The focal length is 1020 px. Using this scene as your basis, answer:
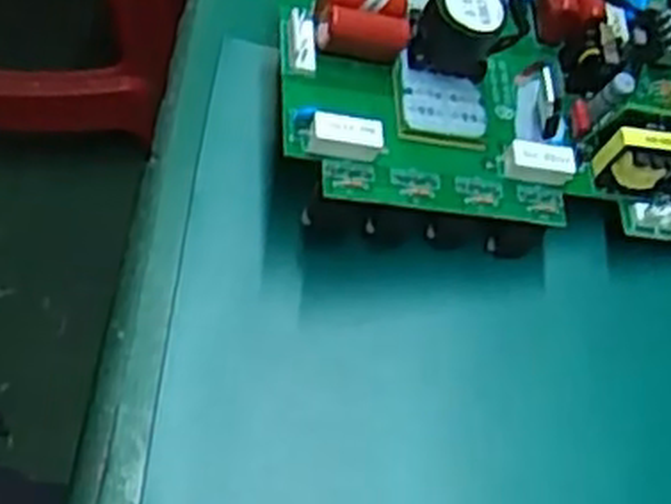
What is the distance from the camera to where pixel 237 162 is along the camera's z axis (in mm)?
372

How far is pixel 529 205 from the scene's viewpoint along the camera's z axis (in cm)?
33.8

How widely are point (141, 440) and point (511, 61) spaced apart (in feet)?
0.604

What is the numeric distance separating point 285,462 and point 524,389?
3.31 inches

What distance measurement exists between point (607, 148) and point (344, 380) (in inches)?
4.63

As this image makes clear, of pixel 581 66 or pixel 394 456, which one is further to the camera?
pixel 581 66

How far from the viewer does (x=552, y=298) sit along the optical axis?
36.0 cm

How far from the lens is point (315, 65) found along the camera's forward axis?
336mm

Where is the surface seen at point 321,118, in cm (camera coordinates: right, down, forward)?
(-0.4, -4.1, 31.5)

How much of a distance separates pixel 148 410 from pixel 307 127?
103 millimetres

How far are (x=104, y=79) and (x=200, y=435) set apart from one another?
81.5cm

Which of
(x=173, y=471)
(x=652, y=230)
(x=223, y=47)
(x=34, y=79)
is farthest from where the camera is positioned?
(x=34, y=79)

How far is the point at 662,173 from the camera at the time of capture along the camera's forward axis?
34.5 centimetres

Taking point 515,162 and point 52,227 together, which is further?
point 52,227

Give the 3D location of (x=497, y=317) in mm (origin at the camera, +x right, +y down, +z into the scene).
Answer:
(56, 23, 354)

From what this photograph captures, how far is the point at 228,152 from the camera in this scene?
37.4 centimetres

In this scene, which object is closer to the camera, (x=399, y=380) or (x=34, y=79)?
(x=399, y=380)

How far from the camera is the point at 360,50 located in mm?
337

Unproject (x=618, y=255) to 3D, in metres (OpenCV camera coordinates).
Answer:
(0.103, 0.001, 0.372)

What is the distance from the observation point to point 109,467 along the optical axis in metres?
0.317

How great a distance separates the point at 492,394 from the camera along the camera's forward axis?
0.339 m

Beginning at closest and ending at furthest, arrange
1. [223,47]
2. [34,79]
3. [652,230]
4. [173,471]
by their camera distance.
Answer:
[173,471]
[652,230]
[223,47]
[34,79]

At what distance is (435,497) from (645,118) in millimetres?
143
